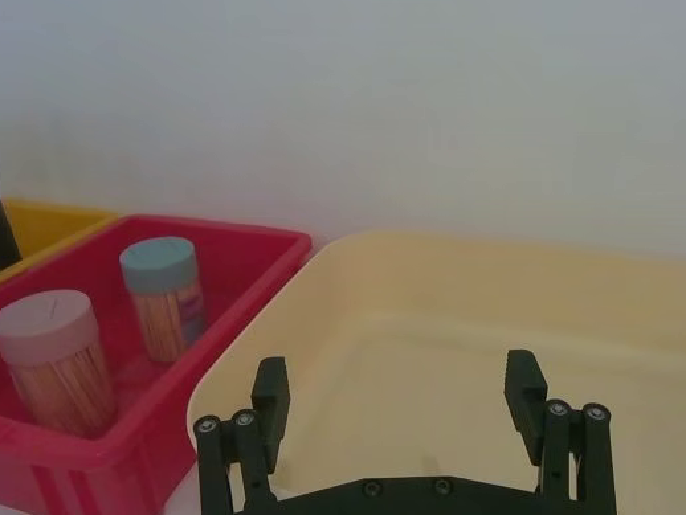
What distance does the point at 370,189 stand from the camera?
414mm

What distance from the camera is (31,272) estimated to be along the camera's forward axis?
373 mm

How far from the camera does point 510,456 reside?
29.4 cm

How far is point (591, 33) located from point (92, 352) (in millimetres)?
364

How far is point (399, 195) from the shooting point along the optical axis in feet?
1.341

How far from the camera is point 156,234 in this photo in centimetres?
45.4

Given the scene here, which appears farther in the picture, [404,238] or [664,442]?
[404,238]

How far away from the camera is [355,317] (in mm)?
411

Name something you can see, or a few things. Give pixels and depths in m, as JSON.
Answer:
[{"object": "cream tub", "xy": [397, 372], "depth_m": 0.366}]

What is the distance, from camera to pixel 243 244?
0.431m

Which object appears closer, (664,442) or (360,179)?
(664,442)

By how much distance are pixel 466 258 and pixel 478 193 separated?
0.050 meters

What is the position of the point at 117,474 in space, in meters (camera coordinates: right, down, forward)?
(-0.096, 0.092, 0.225)

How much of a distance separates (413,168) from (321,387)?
0.175 metres

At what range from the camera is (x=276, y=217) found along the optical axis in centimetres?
44.7

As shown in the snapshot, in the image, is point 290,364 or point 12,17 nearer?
point 290,364

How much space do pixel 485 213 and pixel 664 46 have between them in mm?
158

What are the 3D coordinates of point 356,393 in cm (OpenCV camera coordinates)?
(1.0, 9.2, 35.1)
